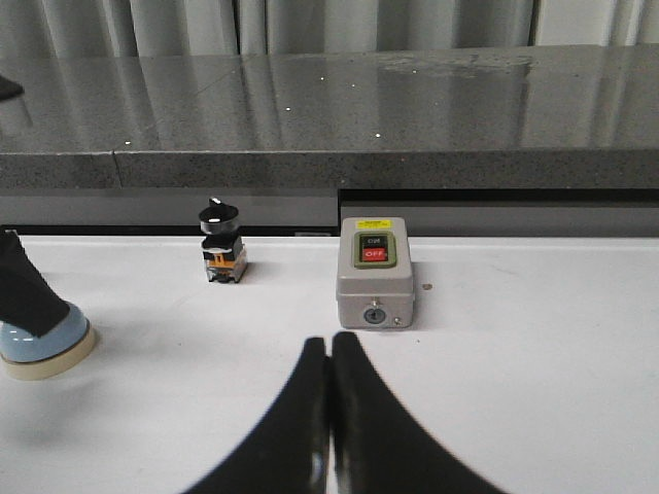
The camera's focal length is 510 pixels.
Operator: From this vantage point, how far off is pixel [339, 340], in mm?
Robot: 107 mm
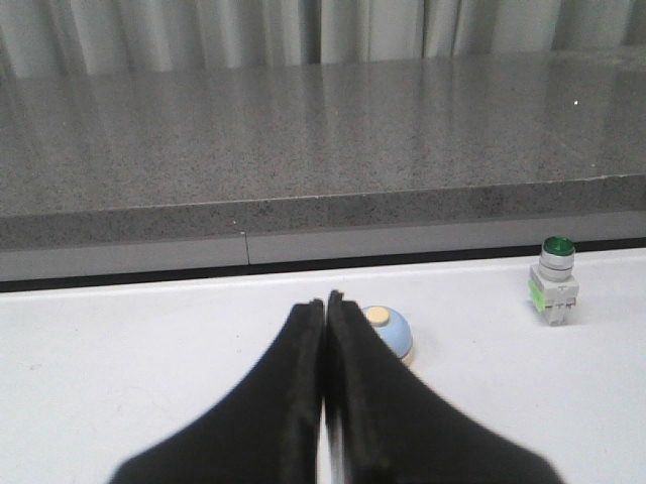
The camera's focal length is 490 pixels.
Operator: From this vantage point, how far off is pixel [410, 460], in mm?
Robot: 60 mm
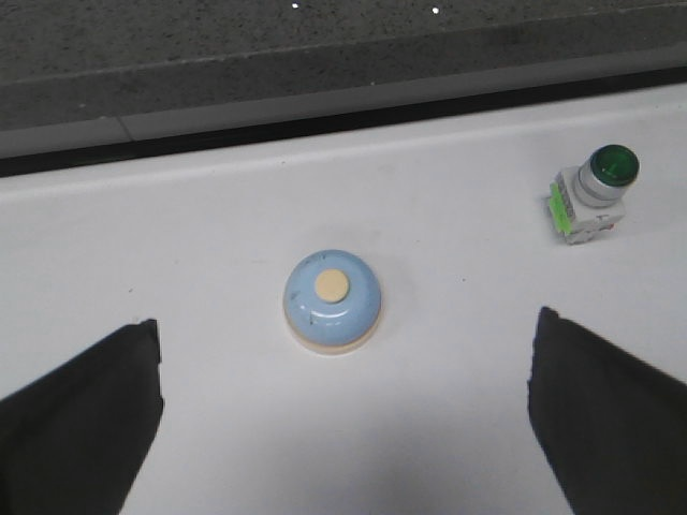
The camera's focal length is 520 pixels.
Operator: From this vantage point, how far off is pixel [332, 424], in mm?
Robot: 313 mm
